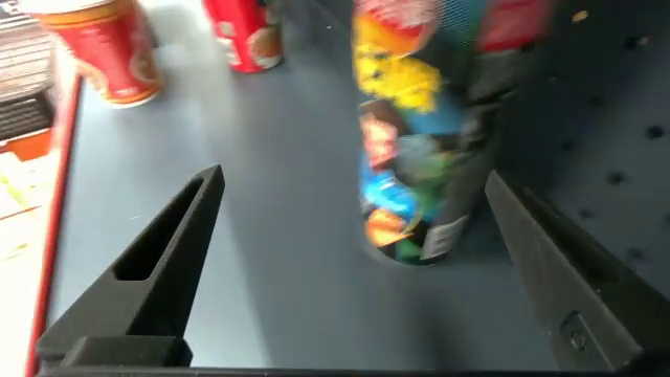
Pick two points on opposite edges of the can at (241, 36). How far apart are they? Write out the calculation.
Real span ~ 7.1 cm
Edge pixels: (215, 36), (280, 36)
Apparent span = 280 - 215 = 65 px
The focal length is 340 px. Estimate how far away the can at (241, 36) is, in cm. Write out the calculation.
Distance = focal length * real span / apparent span = 340 * 7.1 / 65 = 37.1 cm
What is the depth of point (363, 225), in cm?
25.5
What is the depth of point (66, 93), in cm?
40.0
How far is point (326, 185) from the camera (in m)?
0.282
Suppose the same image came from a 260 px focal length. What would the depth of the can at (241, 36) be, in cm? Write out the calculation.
Distance = focal length * real span / apparent span = 260 * 7.1 / 65 = 28.4 cm
